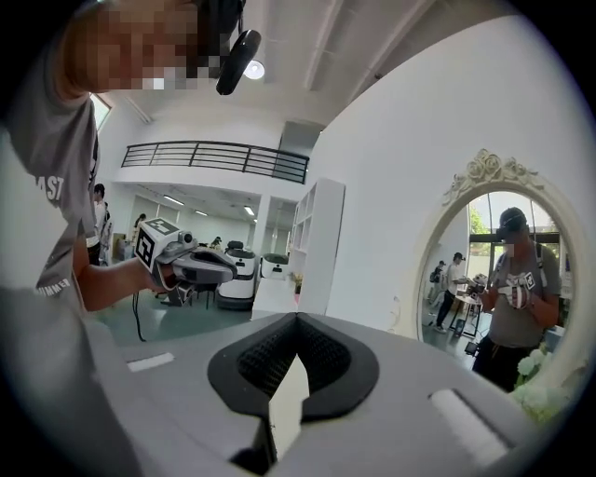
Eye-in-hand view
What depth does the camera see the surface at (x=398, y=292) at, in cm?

Approximately 47.1 cm.

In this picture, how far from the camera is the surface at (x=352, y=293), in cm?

Depth: 84.7 cm.

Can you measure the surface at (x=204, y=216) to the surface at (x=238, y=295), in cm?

It comes to 692.3 cm.

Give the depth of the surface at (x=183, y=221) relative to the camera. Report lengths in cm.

The surface at (x=183, y=221) sits about 686.8 cm away.

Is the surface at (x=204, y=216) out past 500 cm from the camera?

Yes

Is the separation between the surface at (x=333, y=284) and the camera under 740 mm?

No

